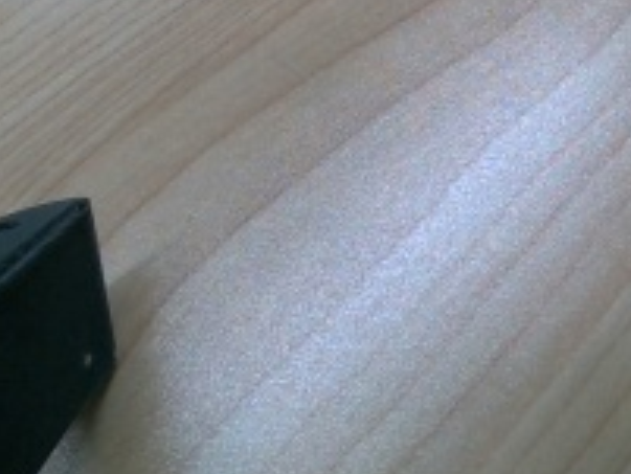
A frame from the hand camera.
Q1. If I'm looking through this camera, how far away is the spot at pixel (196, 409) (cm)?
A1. It's roughly 9.7 centimetres from the lens.

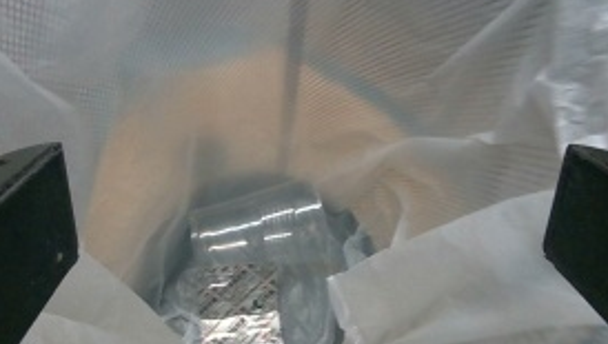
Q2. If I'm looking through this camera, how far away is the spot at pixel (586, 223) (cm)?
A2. It's roughly 8.6 centimetres from the lens.

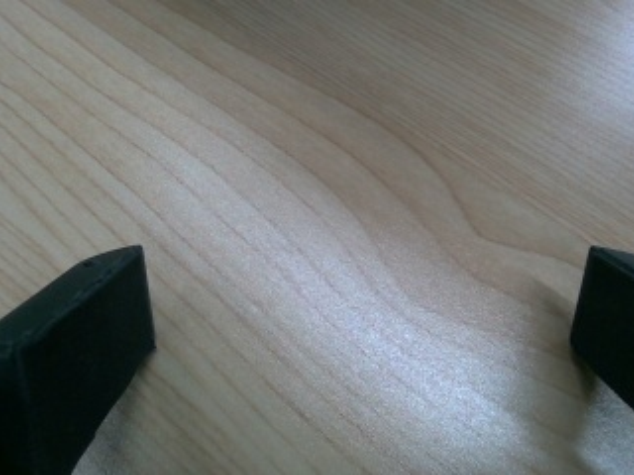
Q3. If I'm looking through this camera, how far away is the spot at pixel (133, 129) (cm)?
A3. It's roughly 12.6 centimetres from the lens.

